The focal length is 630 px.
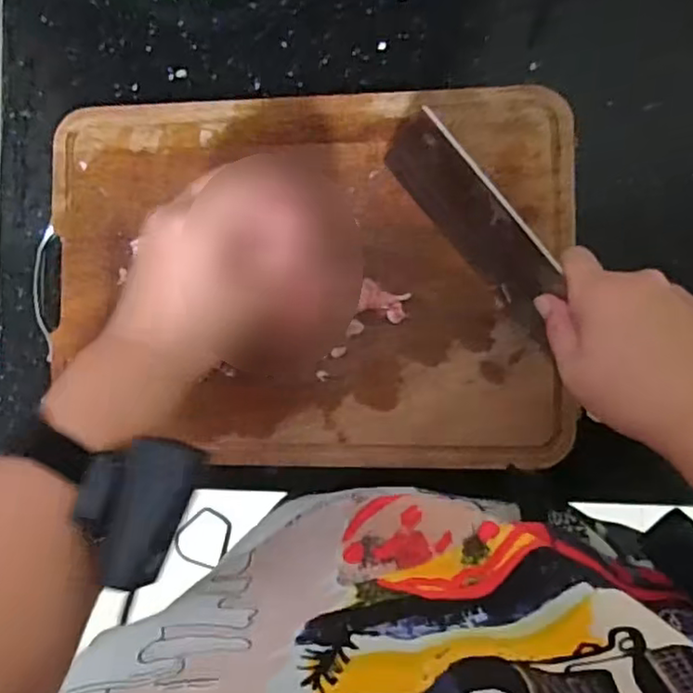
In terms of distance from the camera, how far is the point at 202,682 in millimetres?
236

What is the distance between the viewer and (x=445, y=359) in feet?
1.544

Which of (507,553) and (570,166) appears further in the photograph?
(570,166)

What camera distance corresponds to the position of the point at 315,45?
51.3 centimetres

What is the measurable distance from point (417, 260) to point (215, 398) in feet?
0.604

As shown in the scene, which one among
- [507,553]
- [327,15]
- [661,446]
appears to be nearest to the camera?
[507,553]

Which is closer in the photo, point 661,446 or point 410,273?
point 661,446

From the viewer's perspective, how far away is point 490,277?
0.464 meters

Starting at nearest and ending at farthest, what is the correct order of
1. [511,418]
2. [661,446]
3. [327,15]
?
[661,446], [511,418], [327,15]

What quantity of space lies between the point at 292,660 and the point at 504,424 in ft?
0.856

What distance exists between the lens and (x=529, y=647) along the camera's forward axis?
24.8 cm

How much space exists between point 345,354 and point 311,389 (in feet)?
0.121

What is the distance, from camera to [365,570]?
1.055ft

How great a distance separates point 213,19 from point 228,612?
0.456 m

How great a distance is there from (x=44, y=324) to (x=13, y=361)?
5.7 centimetres

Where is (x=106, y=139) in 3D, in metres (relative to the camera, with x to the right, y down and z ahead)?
(-0.190, -0.163, 0.499)

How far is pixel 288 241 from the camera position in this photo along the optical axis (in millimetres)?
393

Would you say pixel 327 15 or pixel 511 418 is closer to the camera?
pixel 511 418

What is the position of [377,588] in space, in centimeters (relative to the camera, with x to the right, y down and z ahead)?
(1.5, 11.7, 30.6)

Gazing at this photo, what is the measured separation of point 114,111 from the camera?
0.505 m

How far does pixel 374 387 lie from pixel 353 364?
0.024 metres

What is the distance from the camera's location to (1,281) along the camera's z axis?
21.03 inches

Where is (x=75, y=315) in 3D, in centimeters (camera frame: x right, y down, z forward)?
(-21.6, -2.5, 50.3)
